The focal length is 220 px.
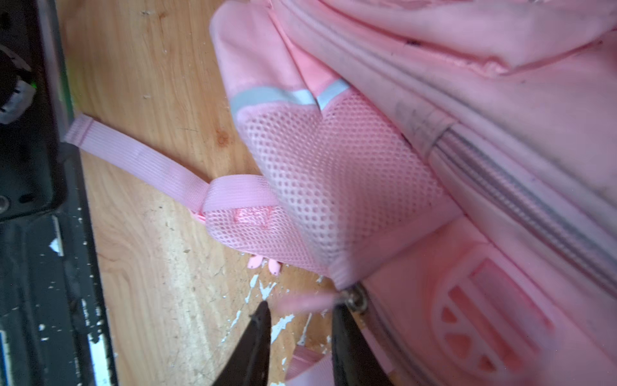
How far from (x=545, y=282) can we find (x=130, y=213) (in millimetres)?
264

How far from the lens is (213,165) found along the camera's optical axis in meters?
0.200

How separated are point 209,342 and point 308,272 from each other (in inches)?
3.81

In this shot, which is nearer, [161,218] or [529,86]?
[529,86]

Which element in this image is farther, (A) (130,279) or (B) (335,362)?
(A) (130,279)

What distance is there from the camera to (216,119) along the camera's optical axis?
20.7 centimetres

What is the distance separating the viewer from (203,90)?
21.0 cm

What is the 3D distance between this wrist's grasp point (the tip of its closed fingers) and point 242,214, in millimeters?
109

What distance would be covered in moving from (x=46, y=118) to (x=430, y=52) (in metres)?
0.290

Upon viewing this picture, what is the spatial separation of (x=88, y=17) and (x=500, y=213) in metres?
0.347

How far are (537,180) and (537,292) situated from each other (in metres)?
0.045

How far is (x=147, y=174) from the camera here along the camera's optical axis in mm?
187

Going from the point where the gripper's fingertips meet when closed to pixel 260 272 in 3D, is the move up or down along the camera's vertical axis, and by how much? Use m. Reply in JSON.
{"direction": "down", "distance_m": 0.021}

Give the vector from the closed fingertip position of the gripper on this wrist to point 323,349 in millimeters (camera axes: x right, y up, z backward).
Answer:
(20, -84, -96)

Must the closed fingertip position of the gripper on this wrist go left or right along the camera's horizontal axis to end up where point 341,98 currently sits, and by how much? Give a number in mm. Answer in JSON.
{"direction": "right", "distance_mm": 24}

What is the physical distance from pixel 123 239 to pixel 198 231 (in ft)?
0.194

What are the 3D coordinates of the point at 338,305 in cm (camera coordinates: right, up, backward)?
(1.5, -4.4, -8.6)

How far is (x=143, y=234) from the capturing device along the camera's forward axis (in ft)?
0.602

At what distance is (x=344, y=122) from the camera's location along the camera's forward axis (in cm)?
12.0

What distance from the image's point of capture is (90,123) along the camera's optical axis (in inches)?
7.41

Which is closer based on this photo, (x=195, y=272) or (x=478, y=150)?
(x=478, y=150)

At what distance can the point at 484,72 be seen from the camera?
91 millimetres

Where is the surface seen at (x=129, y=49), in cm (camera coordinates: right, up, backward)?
(-16.4, 12.2, -20.6)

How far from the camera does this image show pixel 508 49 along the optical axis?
3.36 inches

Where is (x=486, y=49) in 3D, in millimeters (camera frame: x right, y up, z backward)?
(76, 53, -89)
